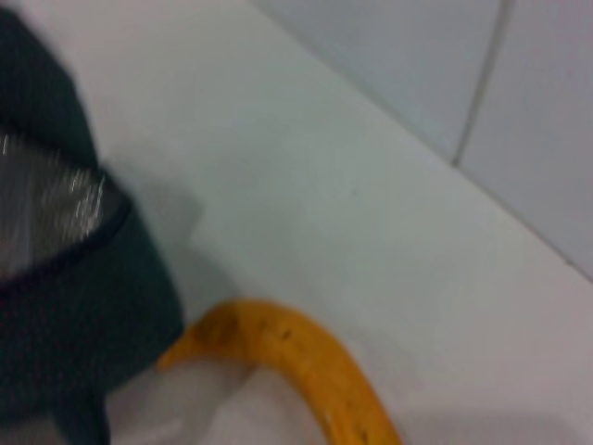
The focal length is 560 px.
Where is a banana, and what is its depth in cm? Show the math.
Pixel: (269, 334)
Edge pixels: (194, 325), (382, 407)
Apparent span = sqrt((382 - 194)^2 + (407 - 325)^2) = 205 px
Physical span ≈ 11.1 cm
Distance = focal length * physical span / apparent span = 560 * 11.1 / 205 = 30.3 cm
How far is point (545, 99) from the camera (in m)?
0.352
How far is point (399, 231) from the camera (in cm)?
38.8
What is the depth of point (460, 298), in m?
0.360
